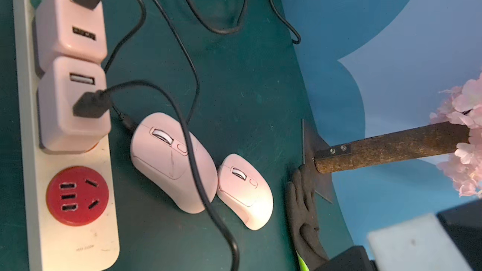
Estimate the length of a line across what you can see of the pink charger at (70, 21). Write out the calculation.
Actual size: about 3.7 cm
Endpoints: (35, 26), (103, 18)
Size in the image = sqrt((103 - 35)^2 + (26 - 18)^2) = 68 px
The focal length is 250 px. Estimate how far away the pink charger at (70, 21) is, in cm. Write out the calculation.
Distance from the camera = focal length * actual size / size in the image = 250 * 3.7 / 68 = 13.6 cm
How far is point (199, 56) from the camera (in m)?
0.32
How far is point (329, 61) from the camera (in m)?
0.59
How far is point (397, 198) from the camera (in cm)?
57.7
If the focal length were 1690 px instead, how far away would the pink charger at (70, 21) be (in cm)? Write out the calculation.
Distance from the camera = focal length * actual size / size in the image = 1690 * 3.7 / 68 = 92.0 cm
